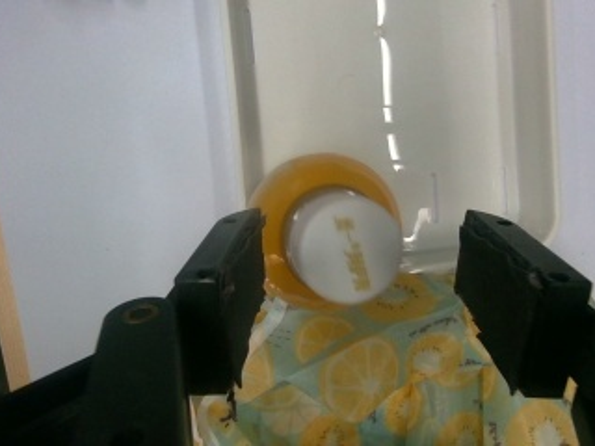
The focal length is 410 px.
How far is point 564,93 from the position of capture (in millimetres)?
288

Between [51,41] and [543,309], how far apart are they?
0.957 feet

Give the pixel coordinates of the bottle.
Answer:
(337, 244)

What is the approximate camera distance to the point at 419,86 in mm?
272

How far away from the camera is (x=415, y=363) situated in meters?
0.234

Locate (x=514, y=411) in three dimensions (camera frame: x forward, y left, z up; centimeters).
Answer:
(24.3, -13.5, -11.8)

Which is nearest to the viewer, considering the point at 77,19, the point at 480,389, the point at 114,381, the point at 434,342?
the point at 114,381

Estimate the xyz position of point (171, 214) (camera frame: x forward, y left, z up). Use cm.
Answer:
(26.6, 8.1, 0.5)

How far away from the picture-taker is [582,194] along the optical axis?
11.69 inches

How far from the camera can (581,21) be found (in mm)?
285

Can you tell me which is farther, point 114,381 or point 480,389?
point 480,389

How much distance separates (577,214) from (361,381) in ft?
0.737

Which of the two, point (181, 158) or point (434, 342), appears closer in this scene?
point (434, 342)

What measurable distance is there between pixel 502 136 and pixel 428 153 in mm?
59

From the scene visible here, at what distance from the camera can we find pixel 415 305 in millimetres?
225

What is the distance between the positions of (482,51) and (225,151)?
19.1 centimetres

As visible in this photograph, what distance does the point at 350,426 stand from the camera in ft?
0.929

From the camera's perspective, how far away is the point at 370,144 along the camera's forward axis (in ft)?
0.893
